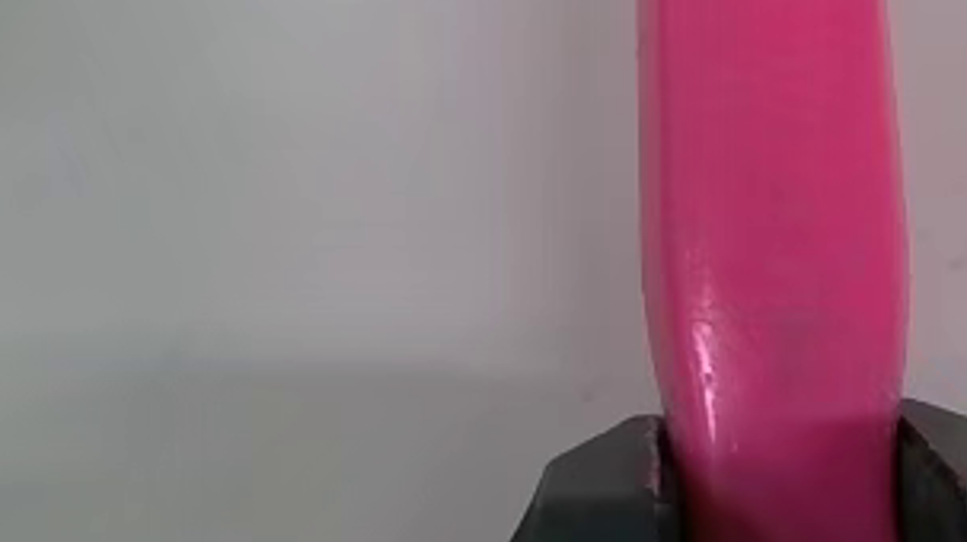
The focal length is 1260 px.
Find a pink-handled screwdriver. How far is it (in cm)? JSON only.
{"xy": [761, 65], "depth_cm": 9.6}
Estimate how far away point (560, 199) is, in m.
0.107
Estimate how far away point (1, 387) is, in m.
0.101
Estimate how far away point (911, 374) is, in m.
0.104
